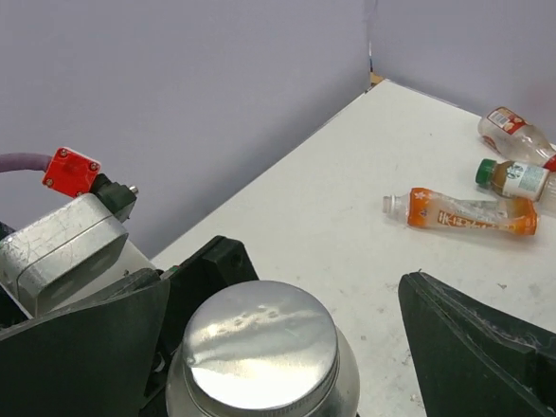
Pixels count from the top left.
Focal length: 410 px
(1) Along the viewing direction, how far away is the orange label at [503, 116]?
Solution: 66.4 cm.
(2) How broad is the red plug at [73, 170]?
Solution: 1.9 cm.
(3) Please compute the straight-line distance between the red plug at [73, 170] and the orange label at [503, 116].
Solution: 67.5 cm.
